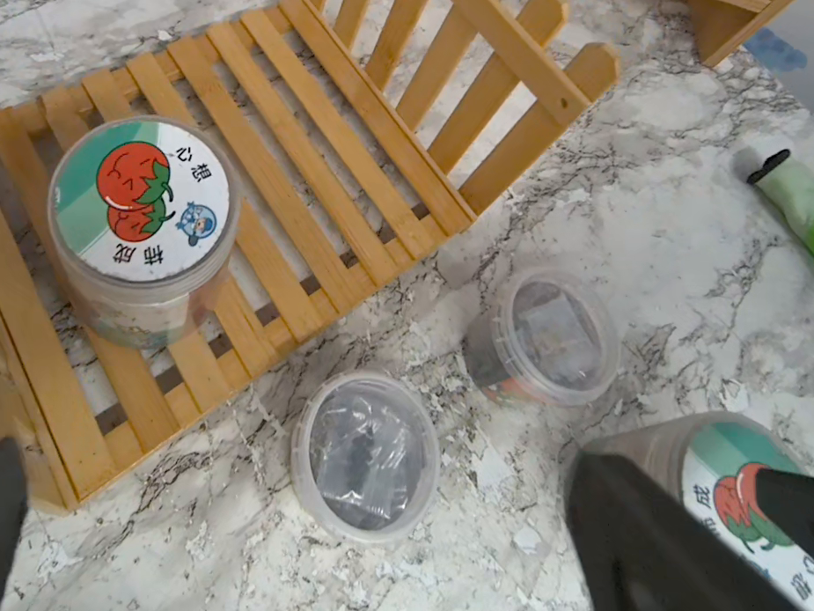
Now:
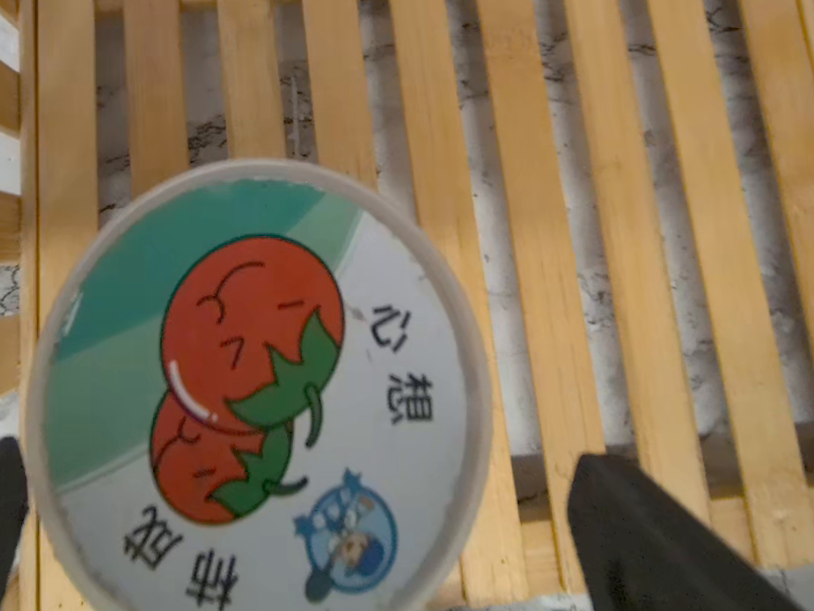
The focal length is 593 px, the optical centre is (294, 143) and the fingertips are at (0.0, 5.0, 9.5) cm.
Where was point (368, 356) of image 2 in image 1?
[180, 166]
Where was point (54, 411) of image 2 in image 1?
[63, 230]
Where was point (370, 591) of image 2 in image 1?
[212, 234]
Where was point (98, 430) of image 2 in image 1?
[86, 229]
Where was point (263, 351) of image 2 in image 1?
[140, 180]
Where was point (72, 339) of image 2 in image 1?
[62, 204]
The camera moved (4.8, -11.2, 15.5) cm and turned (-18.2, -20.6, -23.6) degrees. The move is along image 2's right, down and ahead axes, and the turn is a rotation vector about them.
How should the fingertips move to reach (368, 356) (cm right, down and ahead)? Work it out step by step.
Same point in image 1: (180, 166)
Lens distortion: small
Without the rotation = (180, 166) rotated by (18.2, 20.6, 23.6) degrees = (432, -28)
Disparity in y = -28 - 356 = -384 px
Pixels from centre = -28 - 143 = -171 px
Depth = (focal length * move down - pixels from centre * move ahead) / disparity = (593 * (-11.2) - (-171) * 15.5) / (-384) = (-6641.6 - (-2650.5)) / (-384) = -3991.1 / (-384) = 10.4 cm
Right of the camera: about 1.3 cm
Down from the camera: about 3.5 cm
From the fingertips = (right, down, depth) - fingertips = (1.3, 3.5, 10.4) - (0.0, 5.0, 9.5) = (1.3, -1.5, 0.9) cm
Between the fingers? maybe
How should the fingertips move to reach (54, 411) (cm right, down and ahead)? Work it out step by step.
Same point in image 1: (63, 230)
Lens distortion: small
Without the rotation = (63, 230) rotated by (18.2, 20.6, 23.6) degrees = (304, -9)
Disparity in y = -9 - 411 = -420 px
Pixels from centre = -9 - 143 = -152 px
Depth = (focal length * move down - pixels from centre * move ahead) / disparity = (593 * (-11.2) - (-152) * 15.5) / (-420) = (-6641.6 - (-2356)) / (-420) = -4285.6 / (-420) = 10.2 cm
Right of the camera: about -4.2 cm
Down from the camera: about 4.3 cm
From the fingertips = (right, down, depth) - fingertips = (-4.2, 4.3, 10.2) - (0.0, 5.0, 9.5) = (-4.2, -0.7, 0.7) cm
Between the fingers? maybe
